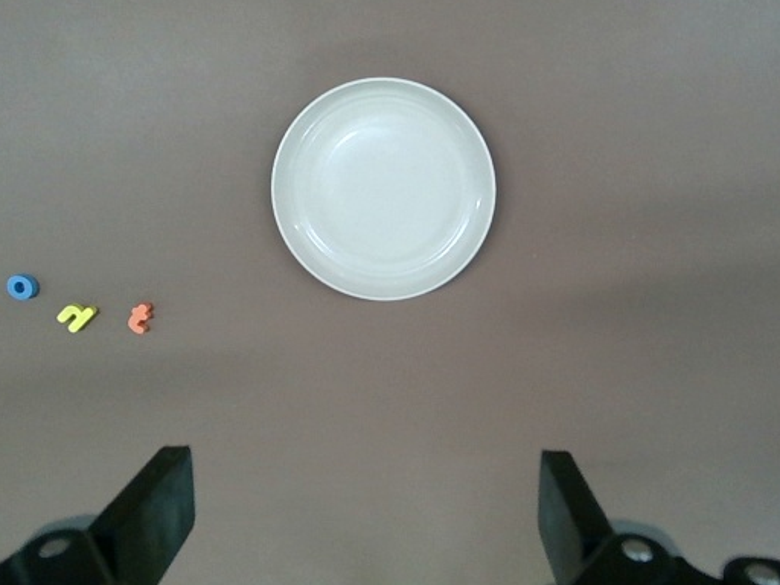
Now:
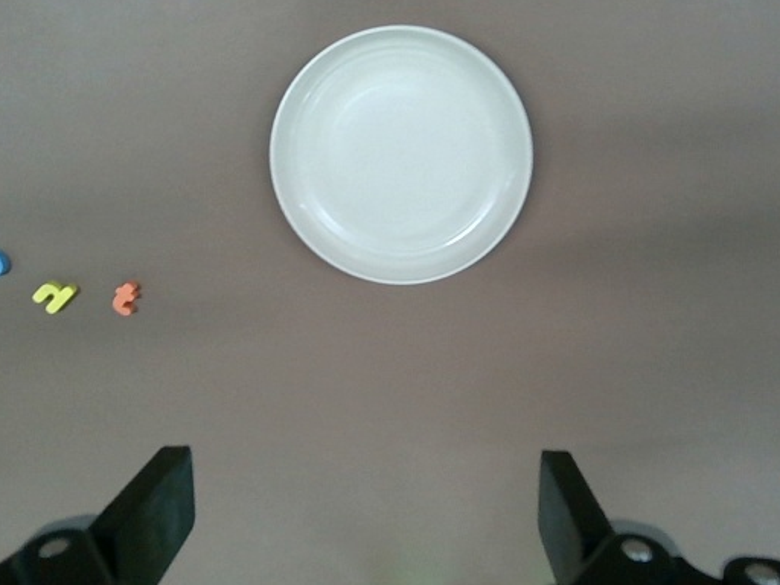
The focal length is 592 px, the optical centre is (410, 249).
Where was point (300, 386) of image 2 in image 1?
[296, 399]
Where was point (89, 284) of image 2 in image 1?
[107, 305]
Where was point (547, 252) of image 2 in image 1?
[515, 272]
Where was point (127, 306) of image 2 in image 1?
[141, 325]
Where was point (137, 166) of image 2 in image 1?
[156, 199]
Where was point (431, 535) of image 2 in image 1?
[418, 547]
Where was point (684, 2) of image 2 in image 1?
[620, 56]
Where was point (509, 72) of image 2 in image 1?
[476, 116]
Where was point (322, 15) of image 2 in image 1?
[317, 70]
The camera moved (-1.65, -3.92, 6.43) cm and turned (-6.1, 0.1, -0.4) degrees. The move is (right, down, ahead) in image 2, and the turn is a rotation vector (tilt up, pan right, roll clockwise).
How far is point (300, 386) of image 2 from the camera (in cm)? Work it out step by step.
Same point in image 1: (296, 399)
Lens distortion: small
Corrected for the turn = (296, 399) rotated by (6.1, -0.1, 0.4) degrees = (296, 333)
Disparity in y = 333 − 386 = -53 px
Pixels from centre = 333 − 249 = 84 px
Depth = (focal length × move down − pixels from centre × move ahead) / disparity = (592 × (-3.92) − 84 × 6.43) / (-53) = (-2320.64 − 540.12) / (-53) = -2860.76 / (-53) = 54.0 cm
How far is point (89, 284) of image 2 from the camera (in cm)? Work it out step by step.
Same point in image 1: (107, 305)
Lens distortion: small
Corrected for the turn = (107, 305) rotated by (6.1, -0.1, 0.4) degrees = (107, 240)
Disparity in y = 240 − 284 = -44 px
Pixels from centre = 240 − 249 = -9 px
Depth = (focal length × move down − pixels from centre × move ahead) / disparity = (592 × (-3.92) − (-9) × 6.43) / (-44) = (-2320.64 − (-57.87)) / (-44) = -2262.77 / (-44) = 51.4 cm
